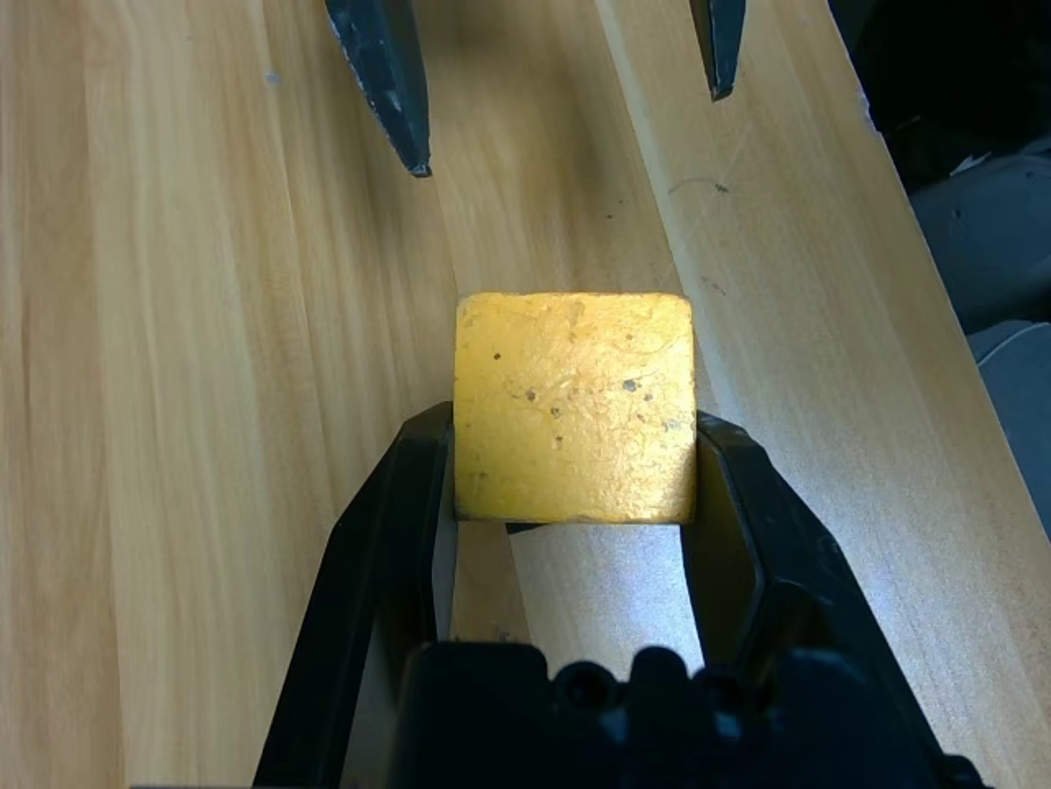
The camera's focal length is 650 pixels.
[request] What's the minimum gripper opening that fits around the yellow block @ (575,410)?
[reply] 40 mm
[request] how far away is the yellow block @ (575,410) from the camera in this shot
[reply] 108 mm
